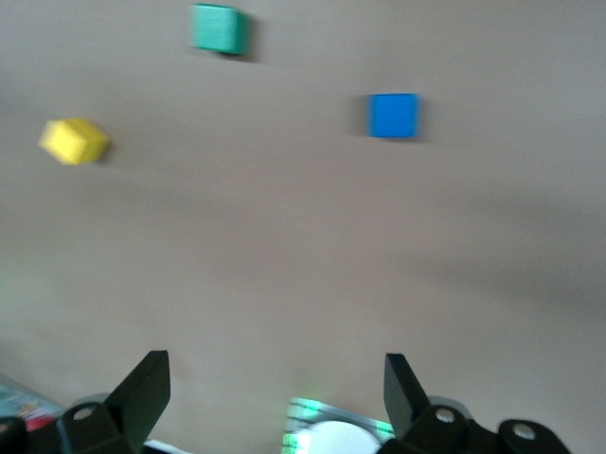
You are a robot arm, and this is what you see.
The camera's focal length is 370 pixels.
**Question:** Which way, left or right, should the green cube @ (220, 27) be dragged across the image to reach the blue block @ (394, 111)?
**Answer:** right

**Question:** With the gripper fingers opening to 0.08 m, is the blue block @ (394, 111) narrow enough to fit between them? (yes/no)
**Answer:** Yes.

**Question:** The yellow block @ (74, 141) is fixed in place; which horizontal direction should the blue block @ (394, 111) be shifted to reach it?
**Answer:** left

**Question:** Image-space vertical direction needed to move the green cube @ (220, 27) onto the yellow block @ (74, 141): up or down?
**Answer:** down

